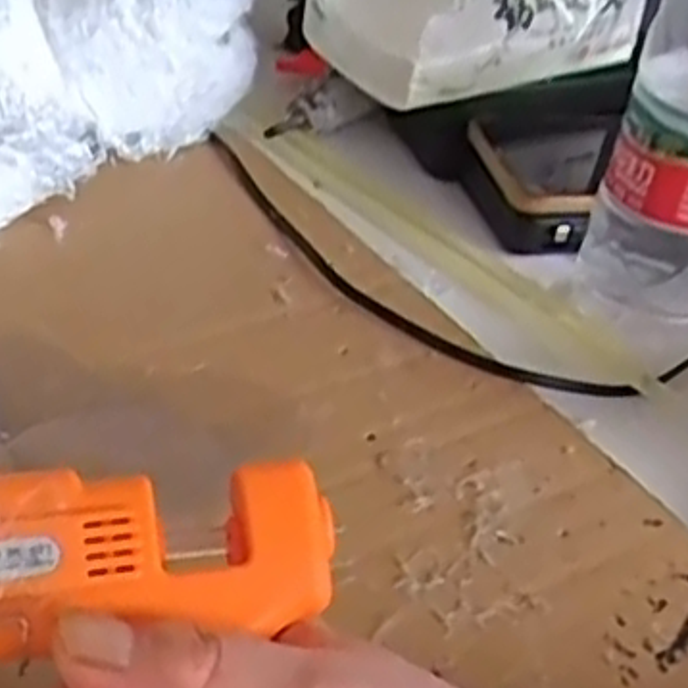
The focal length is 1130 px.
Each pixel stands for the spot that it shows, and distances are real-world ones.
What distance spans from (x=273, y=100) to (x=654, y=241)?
0.233 metres

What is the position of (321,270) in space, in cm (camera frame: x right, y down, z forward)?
(-1.0, -3.2, 48.9)

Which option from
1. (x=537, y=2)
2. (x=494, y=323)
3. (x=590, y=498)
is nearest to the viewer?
(x=590, y=498)

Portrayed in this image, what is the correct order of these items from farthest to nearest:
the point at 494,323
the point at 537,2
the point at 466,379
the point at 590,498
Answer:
the point at 537,2, the point at 494,323, the point at 466,379, the point at 590,498

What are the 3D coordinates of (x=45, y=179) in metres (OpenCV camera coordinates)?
(-0.127, -0.070, 0.476)

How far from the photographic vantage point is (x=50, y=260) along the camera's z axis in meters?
0.469

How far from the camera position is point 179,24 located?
1.744 feet

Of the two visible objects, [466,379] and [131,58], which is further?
[131,58]

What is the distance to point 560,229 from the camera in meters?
0.528

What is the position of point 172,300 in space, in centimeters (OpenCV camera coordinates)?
(-7.0, -1.8, 45.9)

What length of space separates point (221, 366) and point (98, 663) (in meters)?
0.215

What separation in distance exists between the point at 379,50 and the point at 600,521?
0.828ft

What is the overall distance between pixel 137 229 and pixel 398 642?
9.42 inches

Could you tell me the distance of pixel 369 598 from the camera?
0.348 metres

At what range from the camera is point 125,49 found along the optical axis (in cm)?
53.1

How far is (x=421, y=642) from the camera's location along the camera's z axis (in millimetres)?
340

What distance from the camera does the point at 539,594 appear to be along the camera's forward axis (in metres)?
0.359

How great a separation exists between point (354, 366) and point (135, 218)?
0.133 metres

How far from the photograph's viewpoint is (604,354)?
479mm

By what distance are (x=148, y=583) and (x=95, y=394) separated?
6.75 inches

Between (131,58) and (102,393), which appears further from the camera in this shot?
(131,58)

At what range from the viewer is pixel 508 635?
34.6 centimetres
